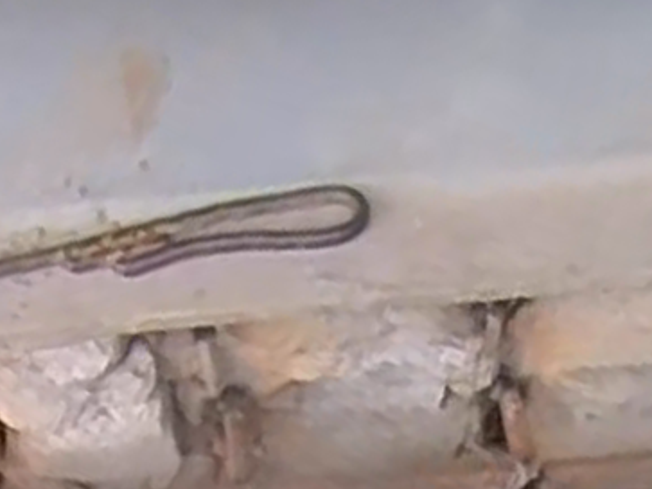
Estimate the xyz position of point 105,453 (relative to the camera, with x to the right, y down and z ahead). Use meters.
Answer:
(-0.129, 0.123, 0.819)

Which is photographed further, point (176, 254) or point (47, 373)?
point (47, 373)

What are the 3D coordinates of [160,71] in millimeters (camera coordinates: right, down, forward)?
(-78, -82, 665)

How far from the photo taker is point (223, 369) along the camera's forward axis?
82.7cm

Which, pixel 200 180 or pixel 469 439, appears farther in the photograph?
pixel 469 439

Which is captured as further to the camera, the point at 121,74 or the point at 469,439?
the point at 469,439

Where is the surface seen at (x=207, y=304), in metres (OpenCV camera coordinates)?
(-0.059, 0.030, 0.704)

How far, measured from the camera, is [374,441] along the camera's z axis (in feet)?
2.90

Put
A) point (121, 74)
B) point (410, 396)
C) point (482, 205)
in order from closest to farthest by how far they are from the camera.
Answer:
point (121, 74) → point (482, 205) → point (410, 396)

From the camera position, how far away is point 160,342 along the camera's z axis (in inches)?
31.98

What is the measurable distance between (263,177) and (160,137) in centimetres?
6.3

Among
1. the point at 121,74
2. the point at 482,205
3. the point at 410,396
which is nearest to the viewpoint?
the point at 121,74

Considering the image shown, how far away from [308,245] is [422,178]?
0.07 meters

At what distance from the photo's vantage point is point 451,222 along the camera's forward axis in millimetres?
730

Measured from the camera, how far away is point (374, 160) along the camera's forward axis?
0.73 metres

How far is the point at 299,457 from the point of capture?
0.88 metres

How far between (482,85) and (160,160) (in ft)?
0.54

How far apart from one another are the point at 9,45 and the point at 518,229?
26.9 cm

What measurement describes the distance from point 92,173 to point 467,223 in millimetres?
193

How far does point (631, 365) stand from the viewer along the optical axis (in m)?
0.84

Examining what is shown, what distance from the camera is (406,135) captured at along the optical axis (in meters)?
0.72

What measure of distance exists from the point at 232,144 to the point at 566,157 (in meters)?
0.17

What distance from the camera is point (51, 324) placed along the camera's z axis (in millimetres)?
703
